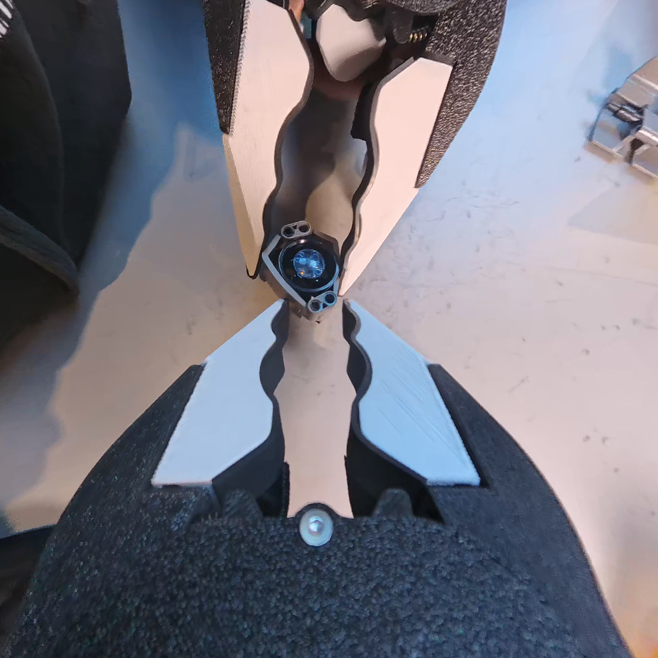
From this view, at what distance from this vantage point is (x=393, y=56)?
4.84 inches

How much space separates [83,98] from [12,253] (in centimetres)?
8.2

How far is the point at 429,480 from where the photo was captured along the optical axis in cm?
6.3

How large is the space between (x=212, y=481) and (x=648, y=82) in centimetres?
33.1

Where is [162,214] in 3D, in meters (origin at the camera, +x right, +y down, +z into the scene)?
(-0.100, -0.068, 0.177)

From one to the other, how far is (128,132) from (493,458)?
9.56 inches

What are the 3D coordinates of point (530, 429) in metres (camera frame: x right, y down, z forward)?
(0.125, 0.063, 0.192)

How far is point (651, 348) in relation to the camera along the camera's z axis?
0.205 m

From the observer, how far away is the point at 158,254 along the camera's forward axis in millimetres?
175

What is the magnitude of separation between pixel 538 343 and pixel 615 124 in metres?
0.161

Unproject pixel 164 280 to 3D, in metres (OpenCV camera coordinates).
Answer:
(-0.097, -0.028, 0.174)

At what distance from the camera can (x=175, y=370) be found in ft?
0.561

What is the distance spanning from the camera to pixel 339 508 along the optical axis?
0.574ft

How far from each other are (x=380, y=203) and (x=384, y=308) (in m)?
0.068

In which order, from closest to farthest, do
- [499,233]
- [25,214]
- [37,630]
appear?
[37,630], [25,214], [499,233]

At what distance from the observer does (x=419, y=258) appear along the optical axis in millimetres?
193

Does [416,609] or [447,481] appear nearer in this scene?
[416,609]

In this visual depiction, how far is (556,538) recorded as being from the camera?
0.180 feet

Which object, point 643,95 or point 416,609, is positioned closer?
point 416,609

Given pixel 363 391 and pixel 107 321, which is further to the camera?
pixel 107 321

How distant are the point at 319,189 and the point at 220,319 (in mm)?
101

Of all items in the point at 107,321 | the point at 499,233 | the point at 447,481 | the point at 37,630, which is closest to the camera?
the point at 37,630

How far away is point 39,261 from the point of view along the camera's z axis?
0.126 metres
